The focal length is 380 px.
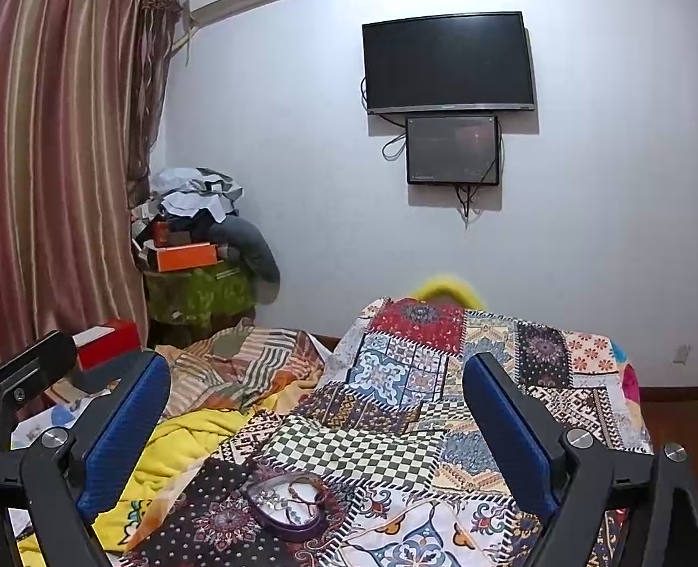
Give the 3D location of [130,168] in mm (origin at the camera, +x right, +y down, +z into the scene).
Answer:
(-1262, -659, 1909)

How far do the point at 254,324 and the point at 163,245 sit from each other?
2.368ft

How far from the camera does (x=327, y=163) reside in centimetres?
177.5

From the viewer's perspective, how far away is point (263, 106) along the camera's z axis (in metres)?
1.821

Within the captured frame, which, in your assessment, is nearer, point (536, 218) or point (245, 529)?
point (245, 529)

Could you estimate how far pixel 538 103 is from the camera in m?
1.345

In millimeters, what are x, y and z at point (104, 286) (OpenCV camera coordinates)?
(-1232, 36, 1675)

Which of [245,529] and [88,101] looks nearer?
[245,529]

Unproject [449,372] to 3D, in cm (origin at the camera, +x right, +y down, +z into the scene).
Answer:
(23.5, 20.8, 86.3)

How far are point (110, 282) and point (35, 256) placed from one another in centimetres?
43.9

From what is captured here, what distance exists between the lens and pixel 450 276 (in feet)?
5.568

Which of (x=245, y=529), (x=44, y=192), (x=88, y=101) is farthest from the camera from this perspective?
(x=88, y=101)

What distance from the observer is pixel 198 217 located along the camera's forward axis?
66.72 inches

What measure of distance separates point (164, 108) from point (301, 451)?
2.323m

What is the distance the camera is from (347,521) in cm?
42.5

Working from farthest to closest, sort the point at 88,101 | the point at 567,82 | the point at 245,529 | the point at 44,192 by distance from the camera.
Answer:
the point at 88,101
the point at 44,192
the point at 567,82
the point at 245,529

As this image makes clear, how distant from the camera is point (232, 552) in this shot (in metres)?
0.356

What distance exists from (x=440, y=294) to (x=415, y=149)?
656 mm

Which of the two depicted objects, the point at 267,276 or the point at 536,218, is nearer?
the point at 536,218

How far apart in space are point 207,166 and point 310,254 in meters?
0.821

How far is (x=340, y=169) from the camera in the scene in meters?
1.758

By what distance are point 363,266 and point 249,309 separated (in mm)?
685

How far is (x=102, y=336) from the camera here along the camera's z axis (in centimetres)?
112.8
